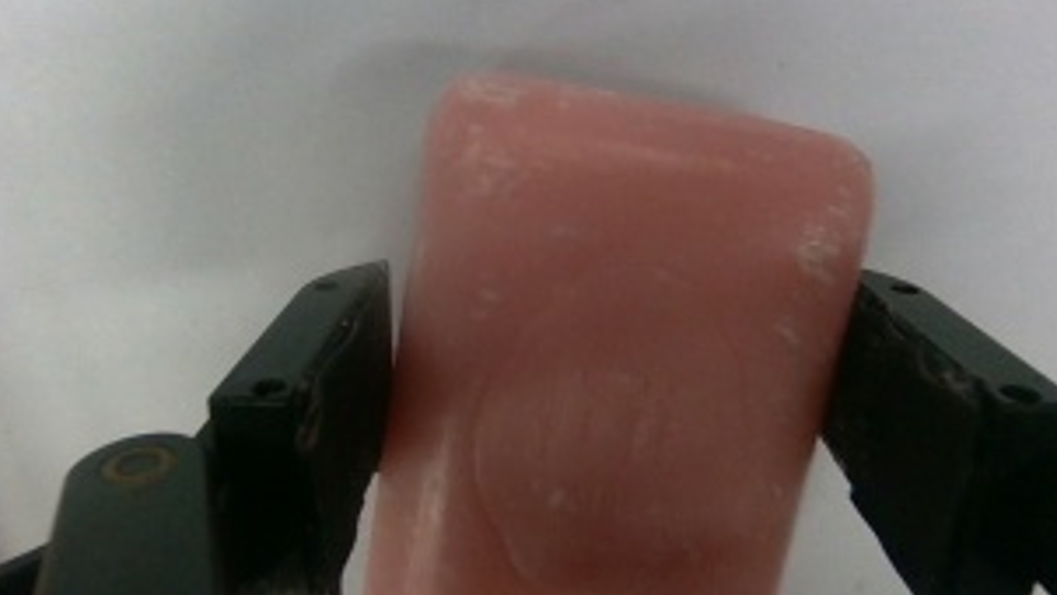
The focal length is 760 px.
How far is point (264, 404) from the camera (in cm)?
6.5
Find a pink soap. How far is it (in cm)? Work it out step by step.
Location: (645, 225)
Opposite edges: (398, 368), (817, 430)
Size in the image = √((817 − 398)² + (430 − 368)²) = 424 px
Real size ≈ 4.5 cm
Depth = focal length × real size / size in the image = 760 × 4.5 / 424 = 8.1 cm
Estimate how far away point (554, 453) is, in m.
0.078
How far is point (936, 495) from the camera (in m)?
0.070
